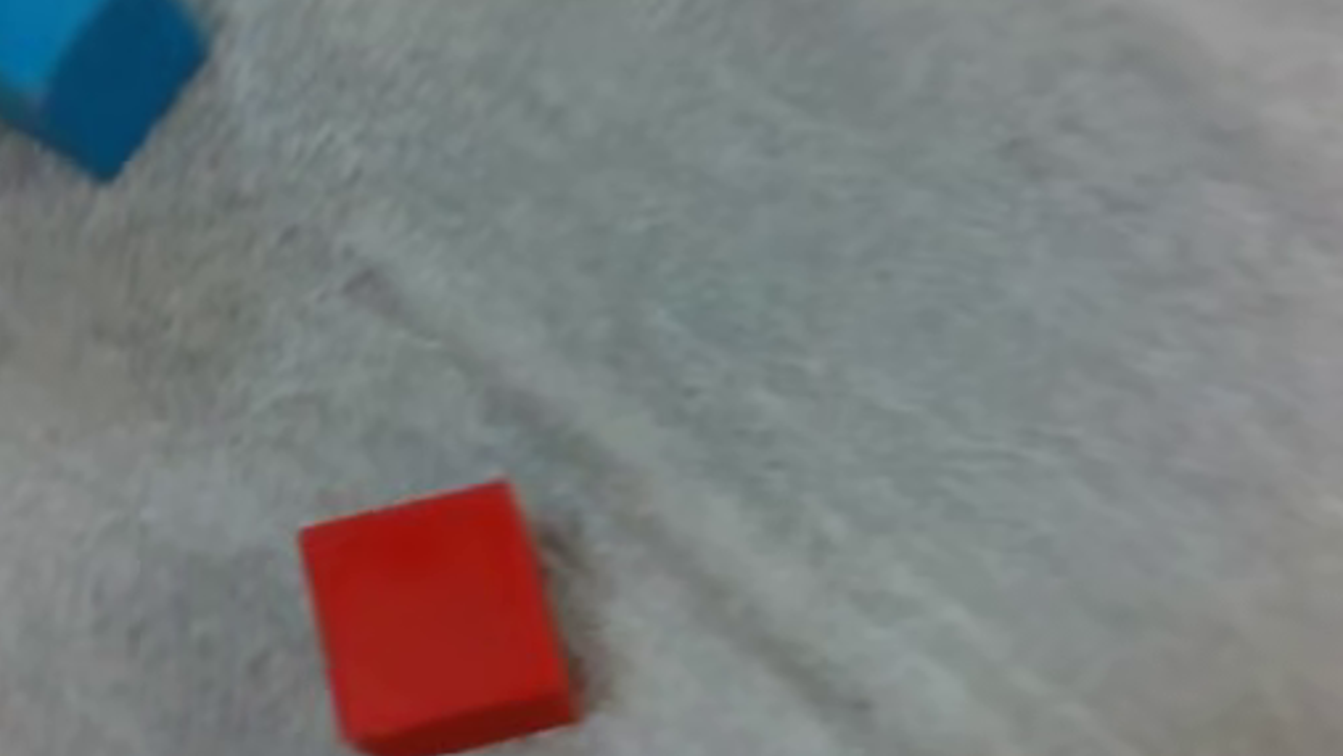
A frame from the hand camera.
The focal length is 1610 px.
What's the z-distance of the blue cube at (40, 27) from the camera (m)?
0.326 m from the camera.
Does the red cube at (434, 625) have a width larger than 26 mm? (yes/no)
Yes
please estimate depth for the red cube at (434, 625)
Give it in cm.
It's about 30.2 cm away.
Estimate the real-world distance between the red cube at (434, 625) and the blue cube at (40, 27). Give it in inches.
~5.8 in
